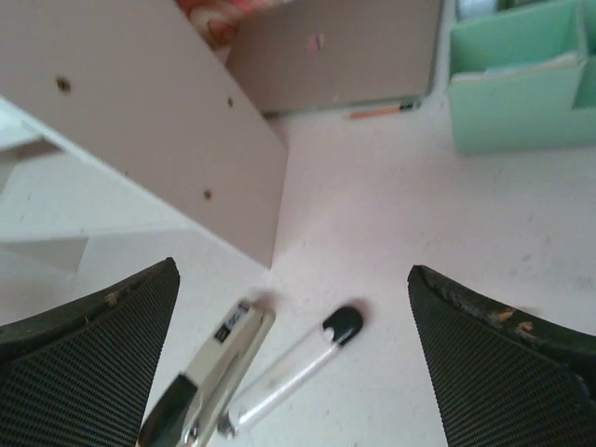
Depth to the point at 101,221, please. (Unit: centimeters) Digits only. 33.4
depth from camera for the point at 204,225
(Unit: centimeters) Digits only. 29.2
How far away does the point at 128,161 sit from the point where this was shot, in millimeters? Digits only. 230
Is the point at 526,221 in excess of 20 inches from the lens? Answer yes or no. no
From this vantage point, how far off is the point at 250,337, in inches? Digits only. 13.3
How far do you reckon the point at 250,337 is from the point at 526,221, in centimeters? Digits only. 25.6
